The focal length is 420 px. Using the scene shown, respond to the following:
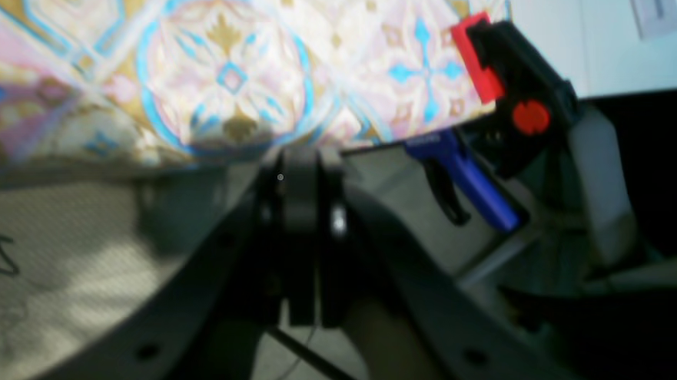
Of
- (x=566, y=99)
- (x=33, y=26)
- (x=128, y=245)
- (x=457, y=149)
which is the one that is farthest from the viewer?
(x=128, y=245)

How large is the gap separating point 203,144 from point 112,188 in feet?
2.468

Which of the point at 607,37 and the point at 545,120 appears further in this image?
the point at 607,37

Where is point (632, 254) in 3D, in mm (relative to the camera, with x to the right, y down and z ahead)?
(665, 148, 997)

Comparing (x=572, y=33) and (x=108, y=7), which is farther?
(x=572, y=33)

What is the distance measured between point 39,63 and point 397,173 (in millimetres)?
1074

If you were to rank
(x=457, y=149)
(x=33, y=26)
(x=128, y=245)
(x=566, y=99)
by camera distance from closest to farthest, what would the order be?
(x=33, y=26), (x=566, y=99), (x=457, y=149), (x=128, y=245)

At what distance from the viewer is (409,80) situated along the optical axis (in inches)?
10.27

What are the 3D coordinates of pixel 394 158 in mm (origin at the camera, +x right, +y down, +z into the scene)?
(153, -86, 1189)

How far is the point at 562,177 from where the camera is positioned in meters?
1.439

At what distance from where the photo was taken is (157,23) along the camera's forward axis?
18.7cm

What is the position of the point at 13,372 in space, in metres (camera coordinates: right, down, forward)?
(-0.608, 0.343, 0.732)

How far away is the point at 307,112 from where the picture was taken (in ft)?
0.738

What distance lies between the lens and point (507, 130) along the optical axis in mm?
299

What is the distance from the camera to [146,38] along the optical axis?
7.25 inches

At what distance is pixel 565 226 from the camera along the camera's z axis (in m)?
1.456

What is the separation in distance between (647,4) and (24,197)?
0.962m

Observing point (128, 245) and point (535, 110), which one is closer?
point (535, 110)

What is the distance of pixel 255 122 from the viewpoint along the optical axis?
0.210 meters

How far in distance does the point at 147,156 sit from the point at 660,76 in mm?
471

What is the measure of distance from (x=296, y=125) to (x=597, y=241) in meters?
1.034

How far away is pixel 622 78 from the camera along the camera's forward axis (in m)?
0.390

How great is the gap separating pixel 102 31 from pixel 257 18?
0.073 m
